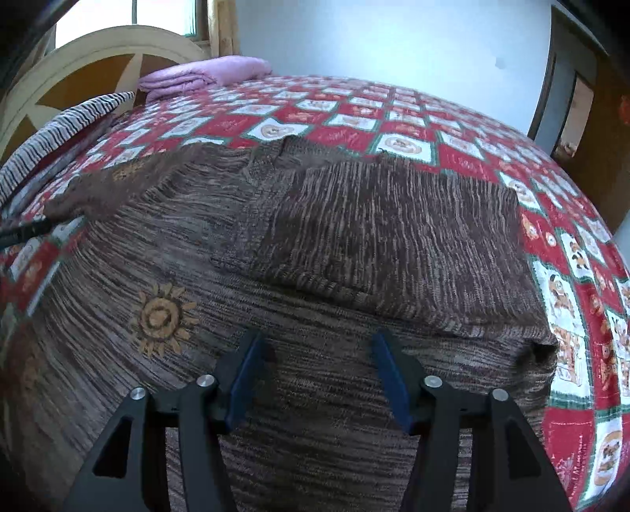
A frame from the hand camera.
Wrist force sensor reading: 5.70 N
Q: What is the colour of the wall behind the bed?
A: The wall is a pale bluish white.
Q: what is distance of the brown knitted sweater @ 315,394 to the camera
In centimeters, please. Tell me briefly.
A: The depth is 9.8 cm.
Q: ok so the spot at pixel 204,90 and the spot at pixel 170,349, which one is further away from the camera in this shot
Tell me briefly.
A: The spot at pixel 204,90 is further away.
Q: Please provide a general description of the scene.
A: The photo shows a bedroom in which a garment is spread across a bed with a patterned cover. Two dark gripper devices are visible in the foreground, near the lower edge of the garment. A rounded headboard, a window and a doorway can be seen in the background.
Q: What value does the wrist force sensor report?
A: The wrist force sensor reports 5.70 N.
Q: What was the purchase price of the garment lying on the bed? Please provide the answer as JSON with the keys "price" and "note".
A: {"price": null, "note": "The purchase price cannot be determined from the photo."}
